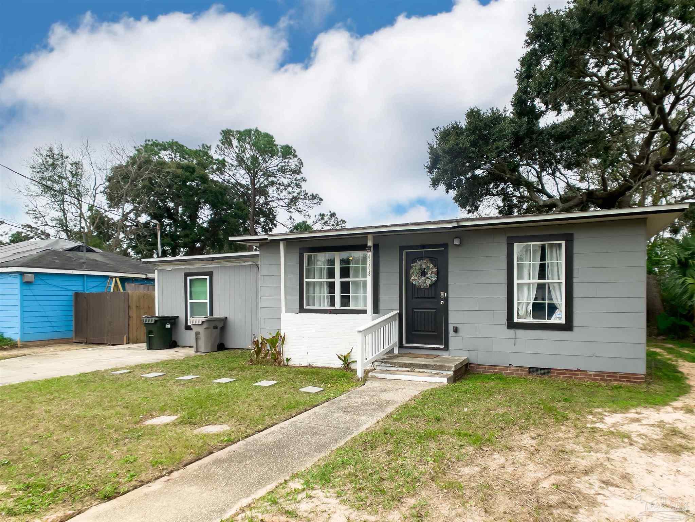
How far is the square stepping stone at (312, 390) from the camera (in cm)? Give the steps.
Edge pixels: (300, 388), (322, 390)
Physical span ≈ 33.0 cm
Span in pixels = √((322 - 300)² + (390 - 388)²) = 22 px
Focal length ≈ 410 px
Depth = focal length · physical span / span in pixels = 410 · 33.0 / 22 = 615.0 cm
